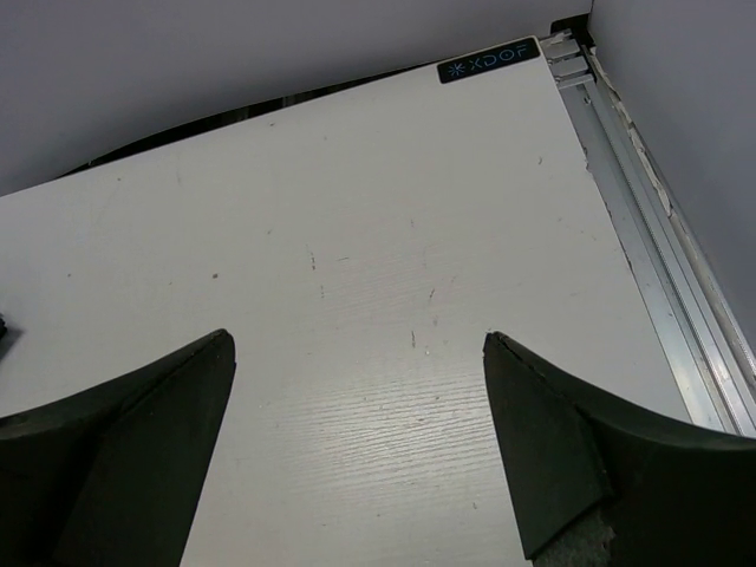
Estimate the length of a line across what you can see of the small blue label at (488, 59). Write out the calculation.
Physical size: about 11.1 cm
Edges: (438, 74), (537, 46)
Apparent size = sqrt((537 - 438)^2 + (74 - 46)^2) = 103 px
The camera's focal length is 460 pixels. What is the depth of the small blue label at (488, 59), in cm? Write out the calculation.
Distance = focal length * physical size / apparent size = 460 * 11.1 / 103 = 49.6 cm
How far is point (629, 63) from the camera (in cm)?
45.7
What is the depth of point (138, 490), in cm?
9.0
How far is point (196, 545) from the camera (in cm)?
37.9
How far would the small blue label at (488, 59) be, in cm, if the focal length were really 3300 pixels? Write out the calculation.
Distance = focal length * physical size / apparent size = 3300 * 11.1 / 103 = 355.6 cm
